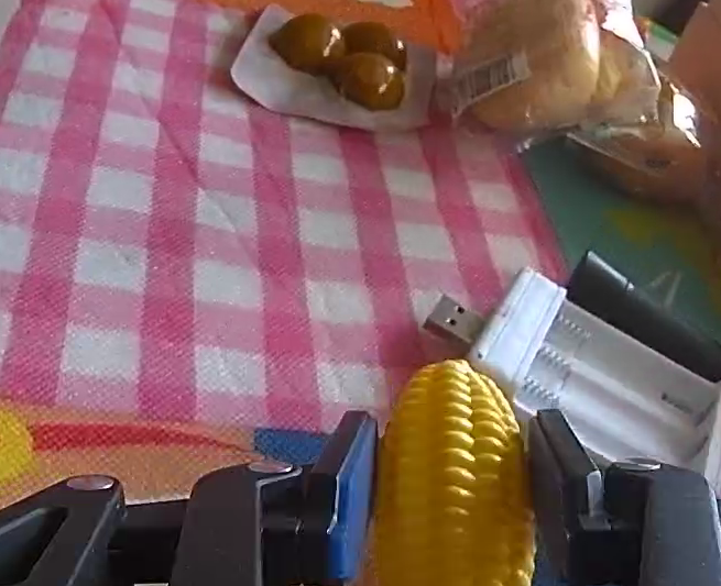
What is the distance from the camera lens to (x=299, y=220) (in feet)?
0.789

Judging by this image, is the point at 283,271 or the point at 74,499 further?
the point at 283,271

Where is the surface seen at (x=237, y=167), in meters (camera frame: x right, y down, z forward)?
(-0.038, -0.038, 0.247)

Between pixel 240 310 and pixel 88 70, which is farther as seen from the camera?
pixel 88 70

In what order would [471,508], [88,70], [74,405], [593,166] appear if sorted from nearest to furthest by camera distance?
1. [471,508]
2. [74,405]
3. [88,70]
4. [593,166]

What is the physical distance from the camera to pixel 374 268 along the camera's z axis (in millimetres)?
236

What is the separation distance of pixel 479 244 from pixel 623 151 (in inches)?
2.82

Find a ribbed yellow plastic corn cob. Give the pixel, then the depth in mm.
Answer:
(454,500), 132 mm

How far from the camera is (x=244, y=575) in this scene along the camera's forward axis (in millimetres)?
78

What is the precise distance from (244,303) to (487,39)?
0.490 ft

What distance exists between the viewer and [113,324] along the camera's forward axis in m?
0.191

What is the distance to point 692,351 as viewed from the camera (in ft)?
0.752

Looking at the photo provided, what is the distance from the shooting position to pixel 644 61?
28.5 cm

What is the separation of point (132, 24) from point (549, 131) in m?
0.155

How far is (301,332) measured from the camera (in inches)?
8.27

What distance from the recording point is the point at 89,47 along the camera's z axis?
0.856ft

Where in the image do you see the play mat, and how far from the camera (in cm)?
[91, 185], 21.9 cm

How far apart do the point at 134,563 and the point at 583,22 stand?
0.820 ft

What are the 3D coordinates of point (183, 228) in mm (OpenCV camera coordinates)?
(-48, -17, 221)
